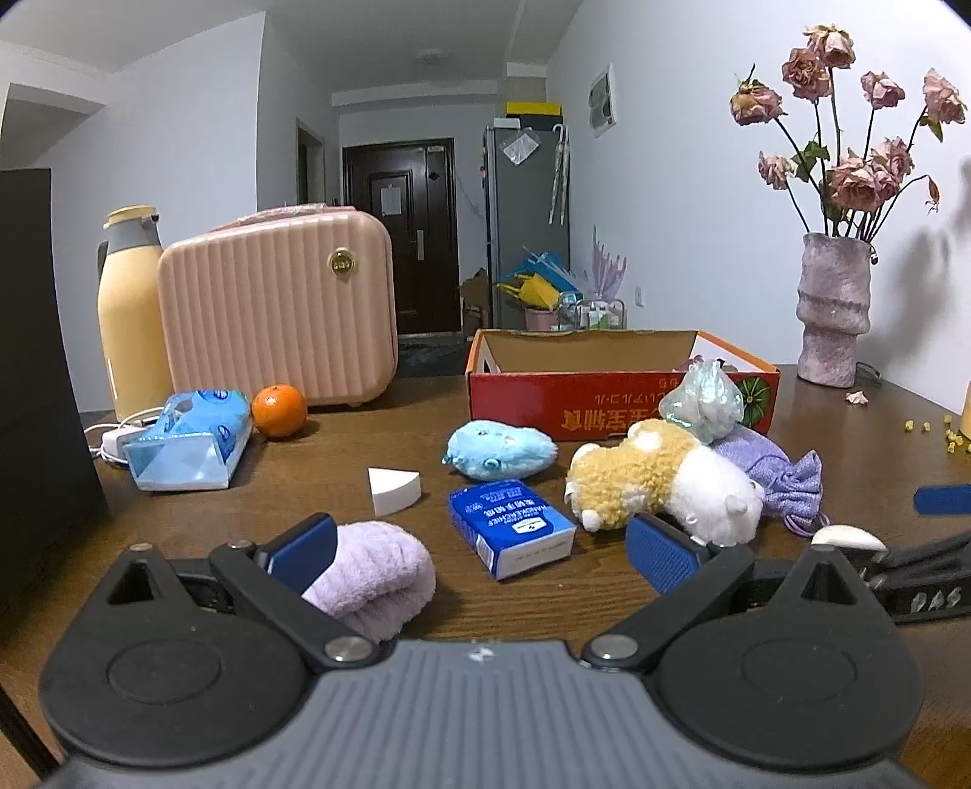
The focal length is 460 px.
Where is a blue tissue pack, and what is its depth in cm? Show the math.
Location: (507, 524)
Opposite edges: (465, 540), (554, 509)
Size in pixels = √((554 - 465)² + (540 - 509)²) = 94 px
True size ≈ 5.9 cm
Distance from the camera = focal length · true size / size in pixels = 460 · 5.9 / 94 = 28.9 cm
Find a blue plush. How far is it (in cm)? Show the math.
Location: (487, 450)
Opposite edges: (447, 444), (552, 462)
Size in pixels = √((552 - 447)² + (462 - 444)²) = 107 px
True size ≈ 8.6 cm
Distance from the camera = focal length · true size / size in pixels = 460 · 8.6 / 107 = 37.0 cm
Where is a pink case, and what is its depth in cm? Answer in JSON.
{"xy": [281, 294], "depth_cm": 47.6}
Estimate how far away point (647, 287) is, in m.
1.824
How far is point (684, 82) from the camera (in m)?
1.176
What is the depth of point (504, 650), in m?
0.059
